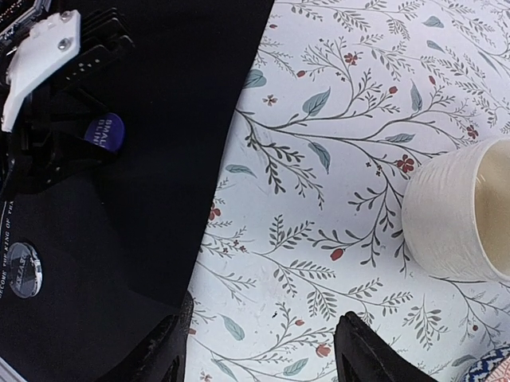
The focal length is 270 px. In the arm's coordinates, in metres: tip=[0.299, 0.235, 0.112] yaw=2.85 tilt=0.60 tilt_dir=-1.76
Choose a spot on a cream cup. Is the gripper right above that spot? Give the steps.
Cream cup: pixel (454, 211)
Where the gripper would land: (269, 281)
Error right in the picture: about 0.109 m
Error up in the picture: about 0.042 m
Picture right, in the arm's axes = (cos(yaw), sin(yaw)) = (cos(2.85), sin(2.85)) = (-0.958, 0.287)
Picture up, in the arm's axes = (-sin(yaw), cos(yaw)) = (-0.287, -0.958)
Move = error right * picture right + error up * picture up = 0.109 * (-0.958, 0.287) + 0.042 * (-0.287, -0.958) = (-0.116, -0.009) m
Target = tip + move = (0.299, 0.235) + (-0.116, -0.009) = (0.183, 0.226) m
Distance to move = sqrt((-0.116)^2 + (-0.009)^2) = 0.116 m
Lined up (within 0.02 m)? 0.116 >= 0.02, so no
